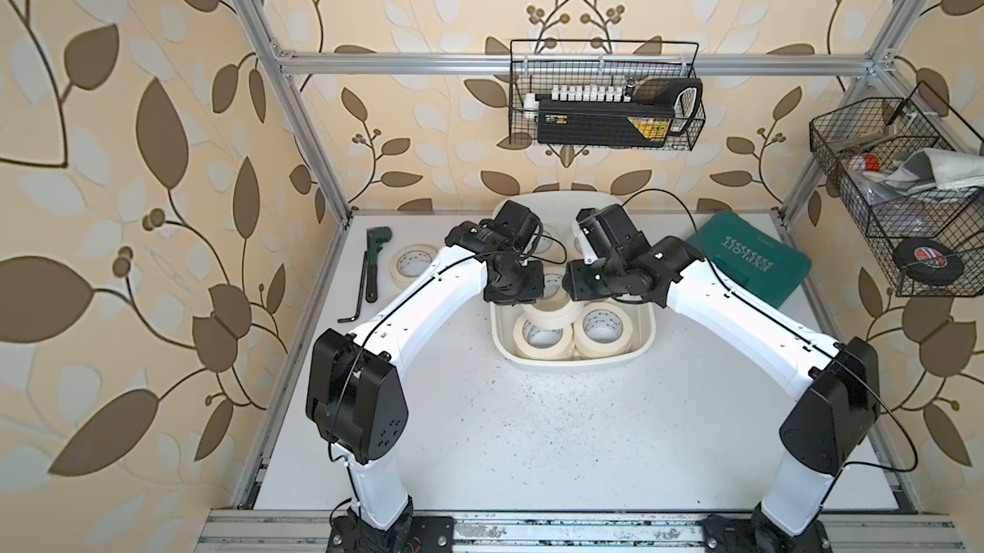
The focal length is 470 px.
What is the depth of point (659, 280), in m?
0.58
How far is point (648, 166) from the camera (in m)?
1.16
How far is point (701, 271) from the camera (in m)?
0.56
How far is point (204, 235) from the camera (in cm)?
76.9
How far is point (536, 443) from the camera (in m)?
0.86
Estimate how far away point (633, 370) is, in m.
0.95
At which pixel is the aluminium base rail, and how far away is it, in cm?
(252, 538), 76.9 cm
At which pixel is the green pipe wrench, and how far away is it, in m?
(377, 235), 1.168 m
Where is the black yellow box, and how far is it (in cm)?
(651, 115), 85.5 cm
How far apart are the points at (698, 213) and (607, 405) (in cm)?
62.3
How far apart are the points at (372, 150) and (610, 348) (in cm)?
72.6
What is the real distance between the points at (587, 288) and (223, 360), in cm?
66.5
